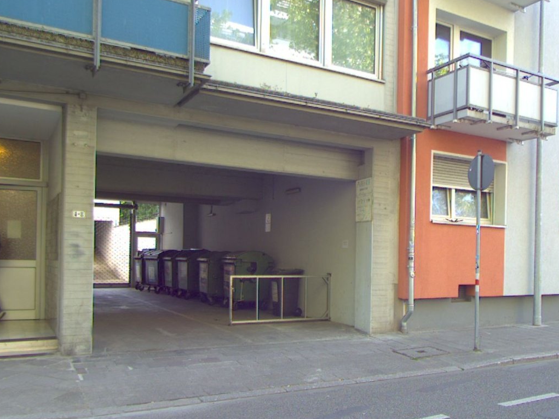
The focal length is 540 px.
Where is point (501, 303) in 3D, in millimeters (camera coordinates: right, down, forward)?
(4921, 1987, 11538)

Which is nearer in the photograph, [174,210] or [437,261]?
[437,261]

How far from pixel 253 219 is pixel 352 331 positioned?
19.7ft

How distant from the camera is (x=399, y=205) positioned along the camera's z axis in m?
10.2

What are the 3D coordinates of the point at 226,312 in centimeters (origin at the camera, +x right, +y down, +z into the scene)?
(-116, 222, 1198)

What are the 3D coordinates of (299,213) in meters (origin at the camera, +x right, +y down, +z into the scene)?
(0.49, 0.11, 12.68)

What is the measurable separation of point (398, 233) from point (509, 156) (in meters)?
3.43

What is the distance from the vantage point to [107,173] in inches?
511

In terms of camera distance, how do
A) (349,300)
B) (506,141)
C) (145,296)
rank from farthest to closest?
(145,296), (506,141), (349,300)

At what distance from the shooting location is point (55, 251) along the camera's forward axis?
25.6 feet

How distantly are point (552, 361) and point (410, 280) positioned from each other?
297 centimetres

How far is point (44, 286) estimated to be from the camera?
9755 millimetres

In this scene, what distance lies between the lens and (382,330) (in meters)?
9.88

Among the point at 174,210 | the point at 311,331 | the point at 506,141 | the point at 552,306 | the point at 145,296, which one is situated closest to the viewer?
the point at 311,331

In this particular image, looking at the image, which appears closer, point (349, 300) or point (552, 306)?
point (349, 300)

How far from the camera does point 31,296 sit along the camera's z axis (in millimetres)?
9620

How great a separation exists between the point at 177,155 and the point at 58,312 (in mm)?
2975

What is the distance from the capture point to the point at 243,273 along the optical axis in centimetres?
1069

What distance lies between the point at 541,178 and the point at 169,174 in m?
8.84

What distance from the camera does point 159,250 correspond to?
18395mm

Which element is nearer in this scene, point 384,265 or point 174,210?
point 384,265

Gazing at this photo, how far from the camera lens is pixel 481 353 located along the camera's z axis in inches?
325

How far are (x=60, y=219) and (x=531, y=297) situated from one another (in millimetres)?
9510
